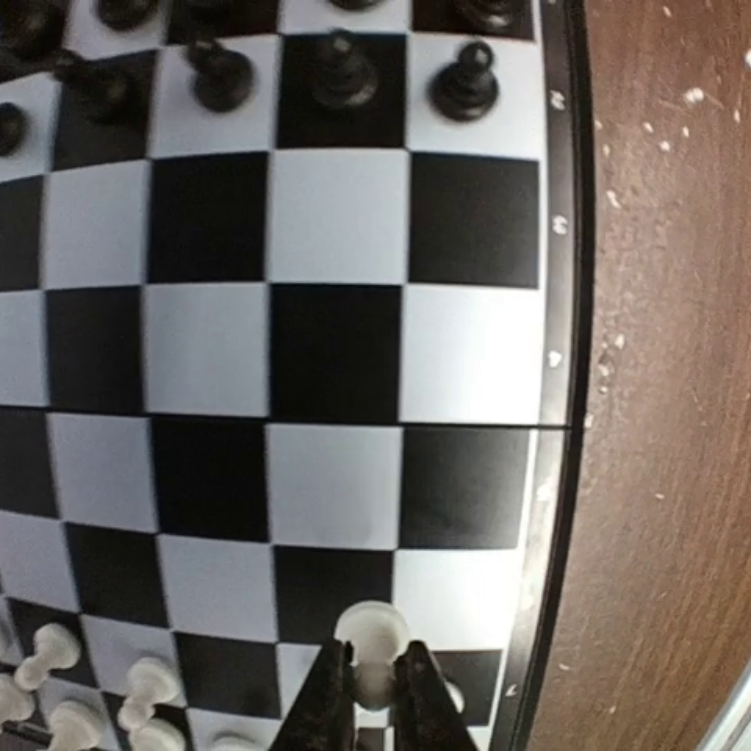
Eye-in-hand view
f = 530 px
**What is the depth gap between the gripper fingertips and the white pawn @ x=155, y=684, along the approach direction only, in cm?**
2.3 cm.

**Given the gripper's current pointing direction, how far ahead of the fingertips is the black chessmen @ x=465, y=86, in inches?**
2.1 in more.

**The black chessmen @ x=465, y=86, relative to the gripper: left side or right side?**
right

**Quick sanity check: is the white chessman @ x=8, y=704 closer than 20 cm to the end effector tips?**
yes

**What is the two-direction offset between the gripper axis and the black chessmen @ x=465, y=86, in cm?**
Go 1.9 cm right and 10.5 cm up.

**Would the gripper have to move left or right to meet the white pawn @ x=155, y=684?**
I'm going with left.

